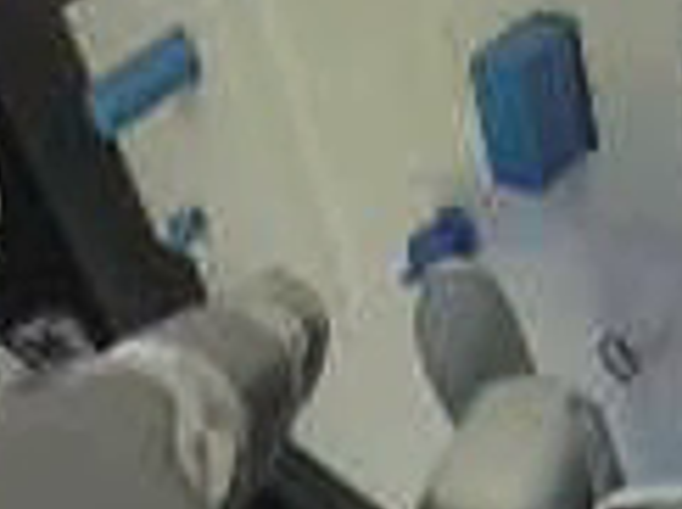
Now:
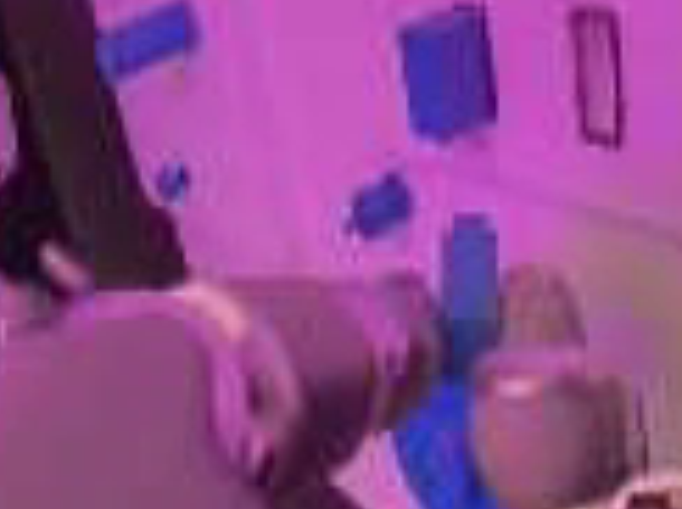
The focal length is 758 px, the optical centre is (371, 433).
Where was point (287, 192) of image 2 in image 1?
[327, 241]
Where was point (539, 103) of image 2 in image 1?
[659, 134]
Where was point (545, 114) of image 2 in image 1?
[668, 148]
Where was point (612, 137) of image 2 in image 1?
out of view
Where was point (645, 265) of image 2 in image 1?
out of view
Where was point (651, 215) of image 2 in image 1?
out of view
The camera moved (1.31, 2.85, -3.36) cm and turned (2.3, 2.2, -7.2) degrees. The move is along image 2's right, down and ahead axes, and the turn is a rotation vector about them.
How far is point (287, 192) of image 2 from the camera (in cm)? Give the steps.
In image 1: (327, 241)
Lens distortion: too large to triangulate
Estimated depth ≈ 28.8 cm
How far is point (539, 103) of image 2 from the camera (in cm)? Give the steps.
In image 1: (659, 134)
Lens distortion: too large to triangulate
Estimated depth ≈ 16.4 cm
